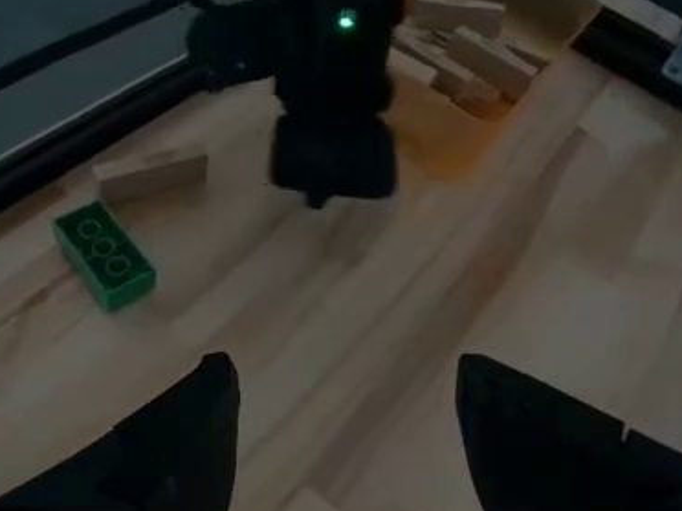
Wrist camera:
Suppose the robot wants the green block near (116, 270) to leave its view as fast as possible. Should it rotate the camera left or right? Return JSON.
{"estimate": "right"}

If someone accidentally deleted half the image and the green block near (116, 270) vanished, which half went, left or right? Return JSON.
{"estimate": "left"}

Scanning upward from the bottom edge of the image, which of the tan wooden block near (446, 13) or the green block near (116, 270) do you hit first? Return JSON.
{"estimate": "the green block"}

